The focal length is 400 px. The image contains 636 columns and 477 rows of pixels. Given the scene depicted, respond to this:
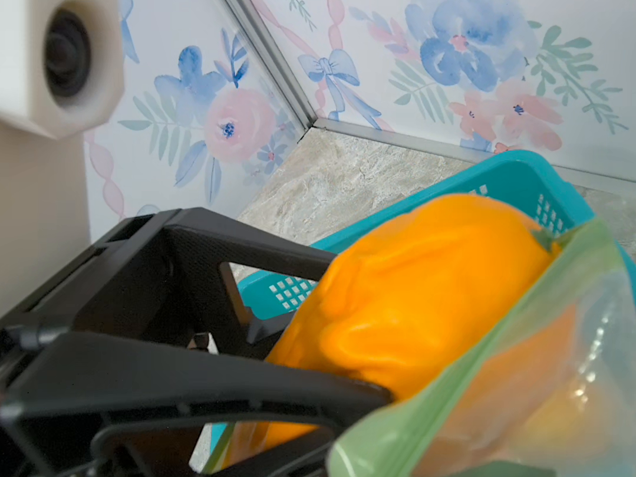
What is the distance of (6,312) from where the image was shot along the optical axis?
114 millimetres

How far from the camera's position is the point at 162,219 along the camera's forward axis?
0.482 feet

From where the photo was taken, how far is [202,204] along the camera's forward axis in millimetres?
757

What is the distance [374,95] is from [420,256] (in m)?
0.581

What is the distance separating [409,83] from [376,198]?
6.18 inches

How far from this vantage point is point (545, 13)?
0.358 meters

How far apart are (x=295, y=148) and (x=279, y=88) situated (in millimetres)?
111

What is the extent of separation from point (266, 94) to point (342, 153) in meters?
0.196

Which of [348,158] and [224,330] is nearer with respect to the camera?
[224,330]

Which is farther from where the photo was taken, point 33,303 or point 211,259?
point 211,259

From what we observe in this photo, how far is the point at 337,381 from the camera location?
0.091 m

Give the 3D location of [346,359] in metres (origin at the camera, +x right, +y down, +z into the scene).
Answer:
(0.008, 0.029, 0.101)

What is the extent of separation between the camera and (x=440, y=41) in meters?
0.464

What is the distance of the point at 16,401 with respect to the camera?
0.262 ft

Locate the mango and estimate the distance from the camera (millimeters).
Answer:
[425, 291], 93 millimeters

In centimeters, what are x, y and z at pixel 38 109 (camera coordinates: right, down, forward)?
(-5.7, -2.4, 8.7)

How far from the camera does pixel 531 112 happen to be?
0.444 meters

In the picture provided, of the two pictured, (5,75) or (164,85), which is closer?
(5,75)
